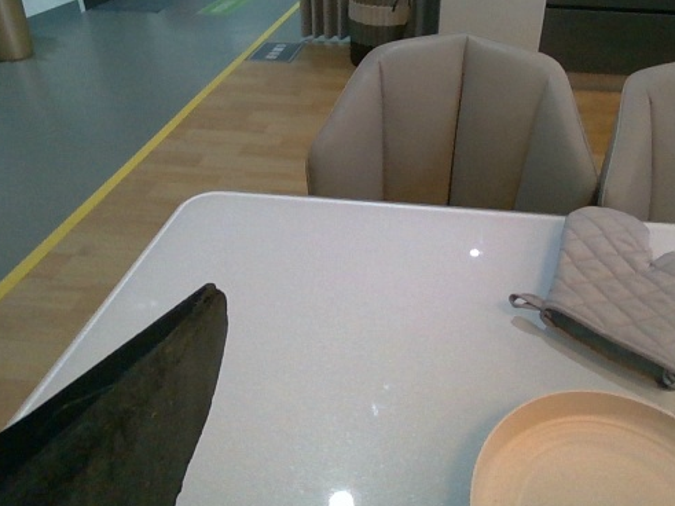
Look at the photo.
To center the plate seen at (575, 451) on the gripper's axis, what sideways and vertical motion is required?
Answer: right 136 mm, down 340 mm
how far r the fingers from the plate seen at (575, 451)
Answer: 420 mm
